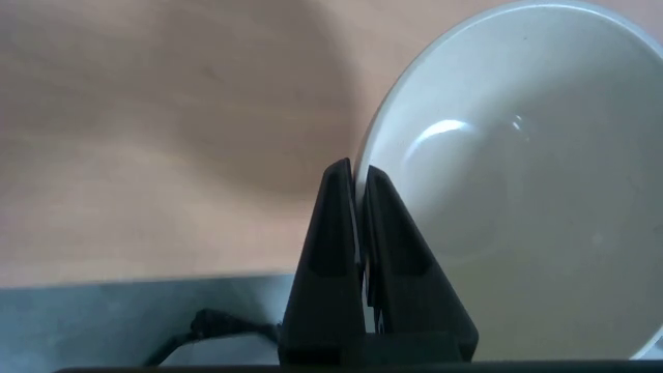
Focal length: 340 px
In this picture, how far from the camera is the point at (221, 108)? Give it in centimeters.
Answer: 15.5 centimeters
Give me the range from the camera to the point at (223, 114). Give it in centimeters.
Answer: 15.5 centimeters
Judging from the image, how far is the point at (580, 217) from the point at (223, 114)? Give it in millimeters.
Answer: 193 millimeters
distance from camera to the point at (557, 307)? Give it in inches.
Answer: 6.8 inches
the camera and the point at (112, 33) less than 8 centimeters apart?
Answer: no
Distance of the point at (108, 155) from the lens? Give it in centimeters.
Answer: 12.7 centimeters
